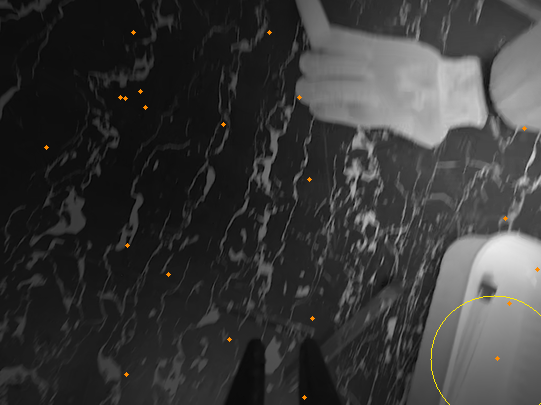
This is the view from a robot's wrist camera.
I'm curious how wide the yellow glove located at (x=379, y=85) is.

The true width of the yellow glove located at (x=379, y=85) is 4.2 in.

